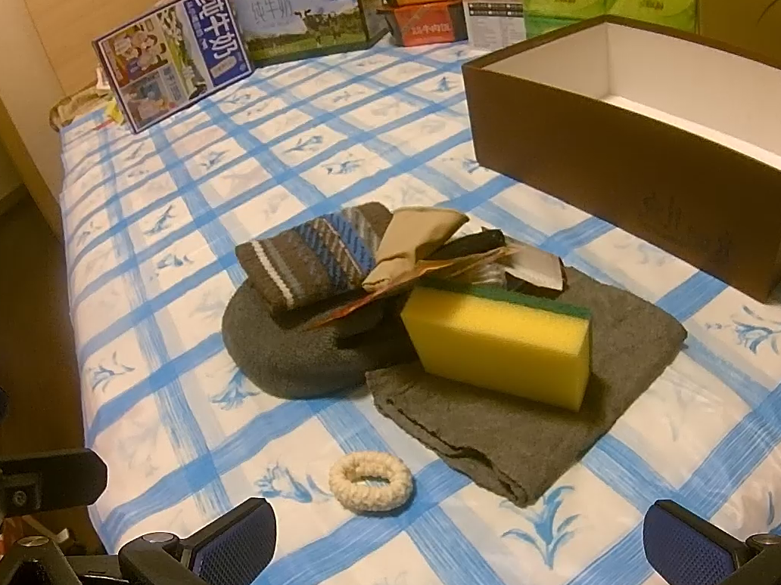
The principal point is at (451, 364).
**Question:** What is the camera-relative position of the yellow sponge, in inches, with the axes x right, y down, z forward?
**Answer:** (0.4, -0.8, 13.1)

